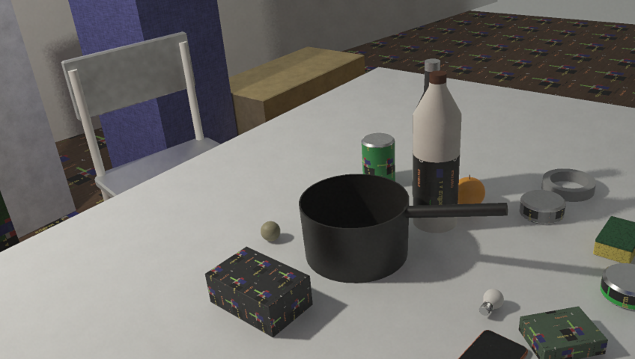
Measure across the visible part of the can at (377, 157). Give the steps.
Actual size ≈ 7.2 cm
Edges: (362, 157), (395, 157)
Size in the image = 395 - 362 = 33 px
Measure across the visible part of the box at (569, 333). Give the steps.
Actual size ≈ 10.3 cm
Edges: (526, 341), (598, 329)
Size in the image = √((598 - 526)² + (341 - 329)²) = 73 px
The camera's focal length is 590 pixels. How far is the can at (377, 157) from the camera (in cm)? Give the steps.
Depth = focal length · actual size / size in the image = 590 · 7.2 / 33 = 128.7 cm
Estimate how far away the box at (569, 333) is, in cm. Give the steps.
Depth = focal length · actual size / size in the image = 590 · 10.3 / 73 = 83.2 cm
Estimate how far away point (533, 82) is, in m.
3.751
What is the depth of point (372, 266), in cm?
101.8
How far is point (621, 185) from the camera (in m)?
1.260
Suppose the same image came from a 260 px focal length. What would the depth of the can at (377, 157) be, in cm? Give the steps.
Depth = focal length · actual size / size in the image = 260 · 7.2 / 33 = 56.7 cm
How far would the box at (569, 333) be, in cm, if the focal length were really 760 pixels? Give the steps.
Depth = focal length · actual size / size in the image = 760 · 10.3 / 73 = 107.2 cm
